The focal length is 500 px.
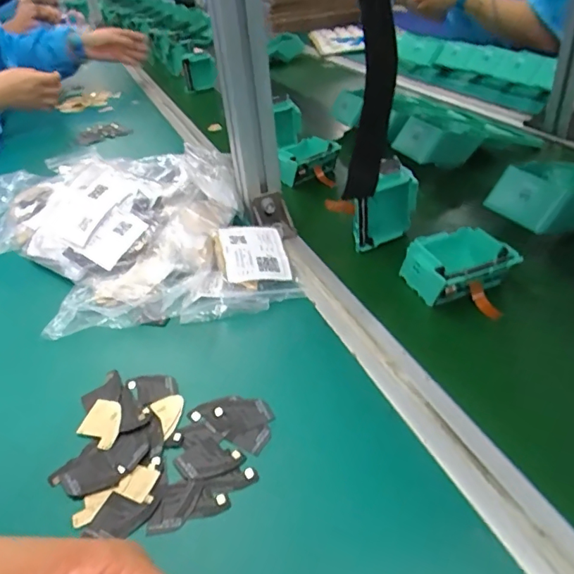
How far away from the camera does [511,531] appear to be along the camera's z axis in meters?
0.26

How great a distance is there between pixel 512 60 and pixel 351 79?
0.992 feet

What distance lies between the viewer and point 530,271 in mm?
459

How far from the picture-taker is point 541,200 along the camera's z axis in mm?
470

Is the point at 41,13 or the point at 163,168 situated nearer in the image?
the point at 163,168

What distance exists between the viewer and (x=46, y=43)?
1155 millimetres

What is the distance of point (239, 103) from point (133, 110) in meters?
0.64

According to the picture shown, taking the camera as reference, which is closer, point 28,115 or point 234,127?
point 234,127

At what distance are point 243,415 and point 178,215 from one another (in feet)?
0.82

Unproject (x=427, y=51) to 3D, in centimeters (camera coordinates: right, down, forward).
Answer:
(28.3, -47.7, 100.6)

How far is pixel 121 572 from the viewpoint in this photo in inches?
6.84

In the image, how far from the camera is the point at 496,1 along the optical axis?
111.3 cm

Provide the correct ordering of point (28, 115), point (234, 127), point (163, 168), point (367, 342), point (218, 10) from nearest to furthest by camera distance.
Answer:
point (367, 342) → point (218, 10) → point (234, 127) → point (163, 168) → point (28, 115)

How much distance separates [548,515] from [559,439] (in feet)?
1.03

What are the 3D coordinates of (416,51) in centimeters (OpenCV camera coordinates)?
(26.8, -48.8, 102.8)

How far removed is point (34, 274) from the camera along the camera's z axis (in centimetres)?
57.6

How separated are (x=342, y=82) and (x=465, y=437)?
875 millimetres

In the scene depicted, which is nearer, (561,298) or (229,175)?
(561,298)

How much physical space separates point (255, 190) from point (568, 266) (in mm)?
313

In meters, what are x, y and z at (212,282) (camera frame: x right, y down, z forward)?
(-0.071, -0.004, 0.475)

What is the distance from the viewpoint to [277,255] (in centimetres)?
46.9

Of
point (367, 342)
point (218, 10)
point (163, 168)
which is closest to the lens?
point (367, 342)

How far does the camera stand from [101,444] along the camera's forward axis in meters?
0.34
